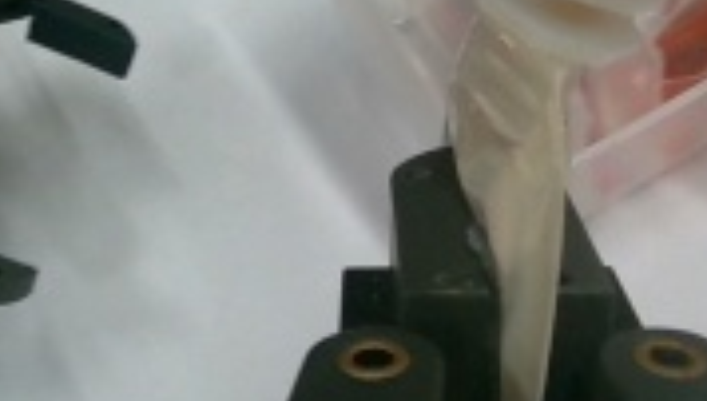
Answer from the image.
(1) Distance from camera: which is greater, pixel [359, 97] or pixel [653, 395]?
Solution: pixel [359, 97]
(2) How far does pixel [359, 97] sit from pixel [498, 291]? Round it.
Solution: About 27 cm.
(3) What's the depth of pixel [498, 291] in this frame? Round it.
Solution: It's about 8 cm away.
(4) Depth comparison between pixel [105, 21] and pixel [681, 295]: which is farther?
Solution: Pixel [105, 21] is more distant.
(5) Of pixel [617, 188] and pixel [164, 57], which is a longer way from the camera?
Solution: Pixel [164, 57] lies farther out.
(6) Distance from pixel [681, 295] to pixel [653, 395]? Round it.
Solution: Roughly 22 cm.
